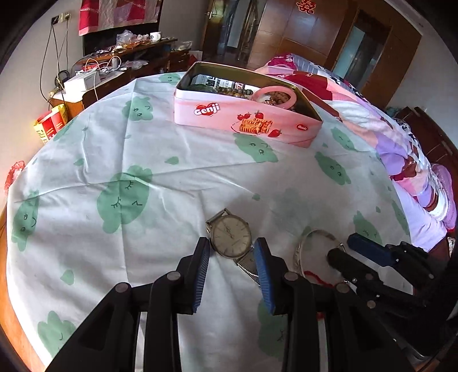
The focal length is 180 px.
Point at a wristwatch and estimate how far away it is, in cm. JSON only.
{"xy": [229, 233], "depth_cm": 12.6}
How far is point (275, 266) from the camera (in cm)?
8.7
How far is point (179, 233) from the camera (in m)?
0.12
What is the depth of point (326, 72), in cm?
117.1
